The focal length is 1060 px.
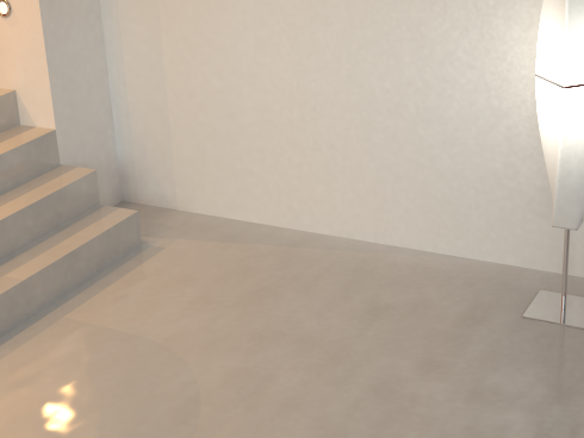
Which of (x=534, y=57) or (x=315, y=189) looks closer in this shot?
(x=534, y=57)

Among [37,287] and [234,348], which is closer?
[234,348]

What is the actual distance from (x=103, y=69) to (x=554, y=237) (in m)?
2.61

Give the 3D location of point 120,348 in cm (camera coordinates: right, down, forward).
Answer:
(-75, 56, 459)

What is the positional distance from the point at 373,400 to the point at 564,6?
5.53 ft

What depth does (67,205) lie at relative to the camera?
5.39 m

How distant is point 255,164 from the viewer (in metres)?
5.68

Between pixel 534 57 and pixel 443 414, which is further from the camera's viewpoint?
pixel 534 57

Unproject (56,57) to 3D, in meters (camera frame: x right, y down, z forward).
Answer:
(-1.25, -0.86, 5.52)

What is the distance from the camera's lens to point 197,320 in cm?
479

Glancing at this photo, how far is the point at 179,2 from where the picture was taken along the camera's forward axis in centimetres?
554

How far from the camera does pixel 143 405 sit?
4153 mm

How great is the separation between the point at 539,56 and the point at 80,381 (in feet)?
7.55

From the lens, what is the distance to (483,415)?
401 cm

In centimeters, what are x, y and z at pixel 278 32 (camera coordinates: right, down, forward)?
(-7, -94, 532)

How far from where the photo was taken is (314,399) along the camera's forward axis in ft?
13.6

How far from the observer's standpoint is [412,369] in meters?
4.33

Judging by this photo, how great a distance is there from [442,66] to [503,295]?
1.10 metres

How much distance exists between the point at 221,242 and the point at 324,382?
1526 millimetres

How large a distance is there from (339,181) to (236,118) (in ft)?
2.16

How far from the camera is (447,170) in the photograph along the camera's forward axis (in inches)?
203

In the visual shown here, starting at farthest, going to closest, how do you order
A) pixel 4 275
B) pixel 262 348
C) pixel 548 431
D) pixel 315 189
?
pixel 315 189 > pixel 4 275 > pixel 262 348 > pixel 548 431

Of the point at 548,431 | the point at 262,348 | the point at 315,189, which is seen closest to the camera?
the point at 548,431
